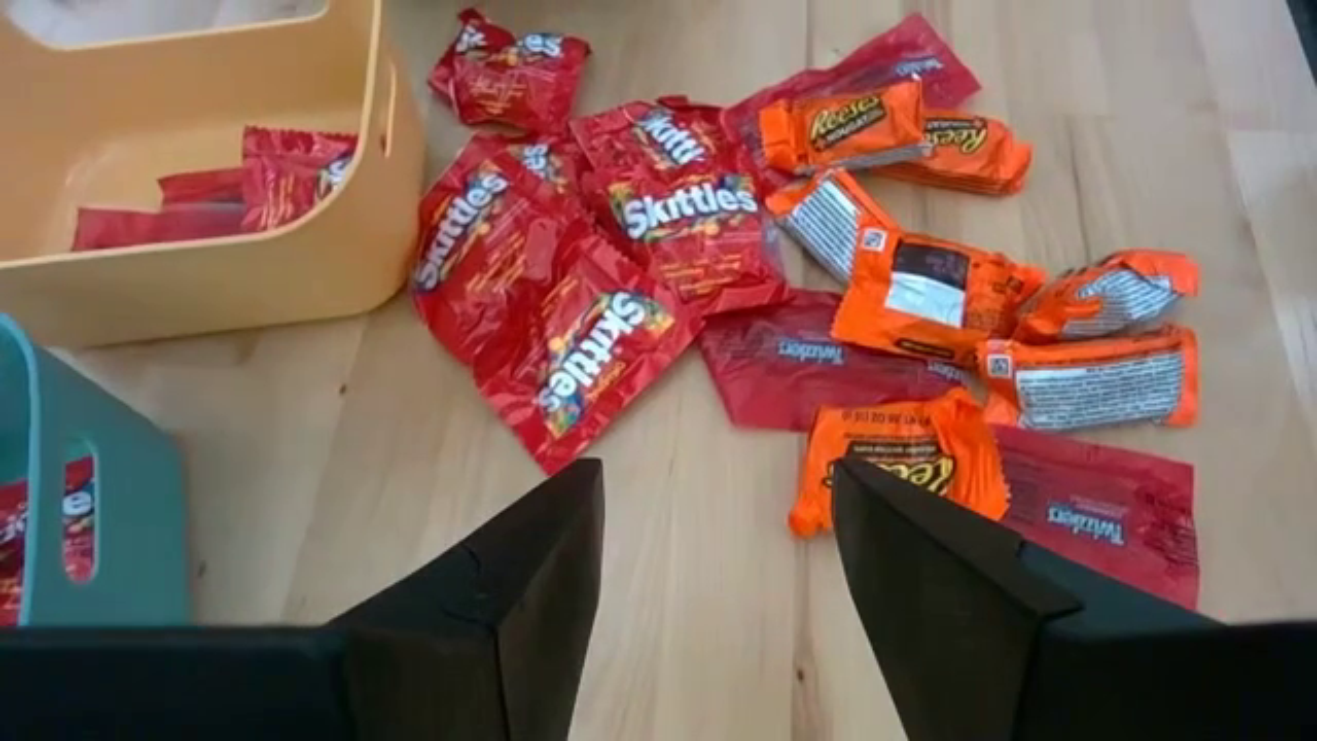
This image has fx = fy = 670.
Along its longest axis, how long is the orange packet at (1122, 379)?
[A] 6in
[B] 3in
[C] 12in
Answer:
[B] 3in
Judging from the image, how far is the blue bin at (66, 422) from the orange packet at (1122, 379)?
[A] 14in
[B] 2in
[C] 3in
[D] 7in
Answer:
[A] 14in
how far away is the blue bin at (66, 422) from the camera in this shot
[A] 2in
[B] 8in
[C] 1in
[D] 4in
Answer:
[B] 8in
